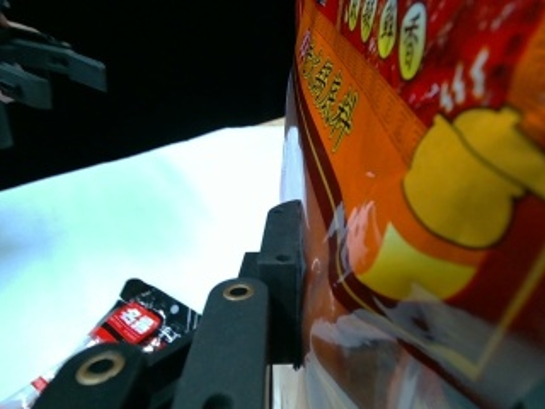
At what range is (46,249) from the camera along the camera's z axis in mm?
454

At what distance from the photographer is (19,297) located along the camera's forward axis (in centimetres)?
39.9

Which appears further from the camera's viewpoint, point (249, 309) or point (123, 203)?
point (123, 203)

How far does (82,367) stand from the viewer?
63 millimetres

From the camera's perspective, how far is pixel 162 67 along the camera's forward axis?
839 millimetres

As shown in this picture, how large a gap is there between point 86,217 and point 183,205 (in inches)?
4.78

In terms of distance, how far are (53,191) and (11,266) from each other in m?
0.145

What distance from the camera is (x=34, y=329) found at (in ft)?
1.200

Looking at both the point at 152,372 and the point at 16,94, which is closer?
the point at 152,372

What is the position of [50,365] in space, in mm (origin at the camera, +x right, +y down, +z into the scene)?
(-189, 138, 334)

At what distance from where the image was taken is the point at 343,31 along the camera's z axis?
0.262ft

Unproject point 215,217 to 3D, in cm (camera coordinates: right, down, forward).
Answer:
(-7.2, 1.6, 48.7)

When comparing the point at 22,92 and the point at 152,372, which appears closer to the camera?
the point at 152,372

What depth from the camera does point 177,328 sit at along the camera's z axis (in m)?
0.341

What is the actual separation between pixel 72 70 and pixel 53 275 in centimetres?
21.5

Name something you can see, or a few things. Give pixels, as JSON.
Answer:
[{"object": "bag", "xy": [472, 212]}]

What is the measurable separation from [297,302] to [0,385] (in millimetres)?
351

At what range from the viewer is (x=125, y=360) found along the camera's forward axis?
0.209ft
